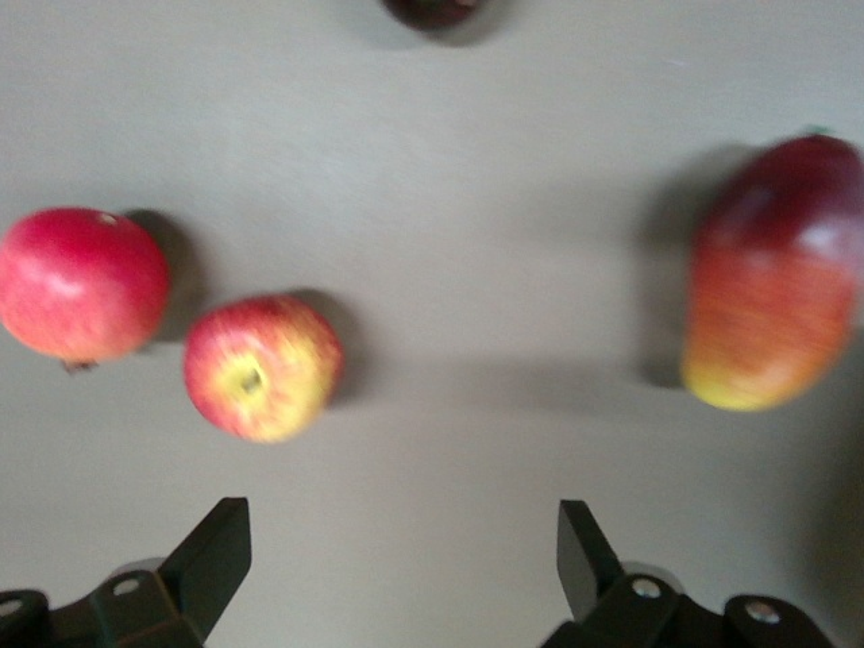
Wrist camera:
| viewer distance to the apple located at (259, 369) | 246 millimetres. |
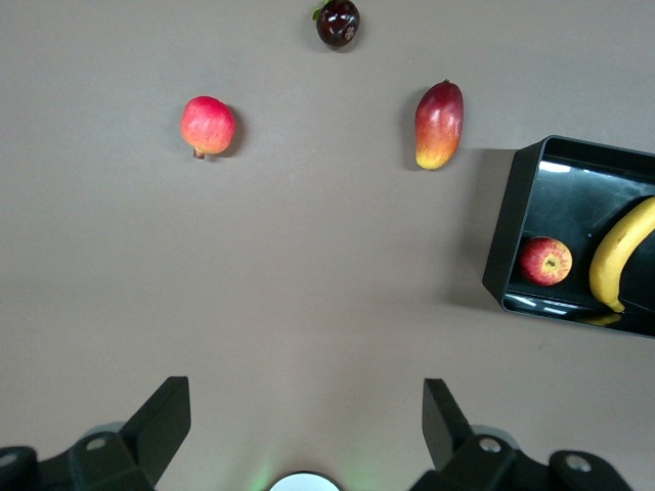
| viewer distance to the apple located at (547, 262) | 570 millimetres. |
